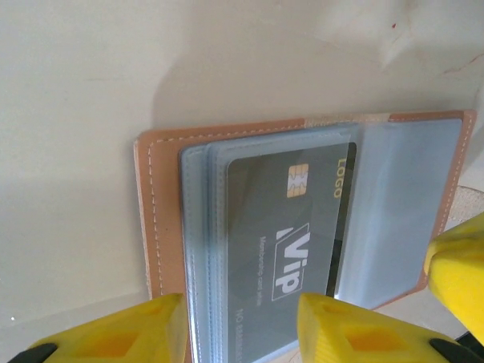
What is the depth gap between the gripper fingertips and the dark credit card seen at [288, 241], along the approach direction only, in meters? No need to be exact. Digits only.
0.03

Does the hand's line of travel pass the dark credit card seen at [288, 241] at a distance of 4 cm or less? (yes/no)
Yes

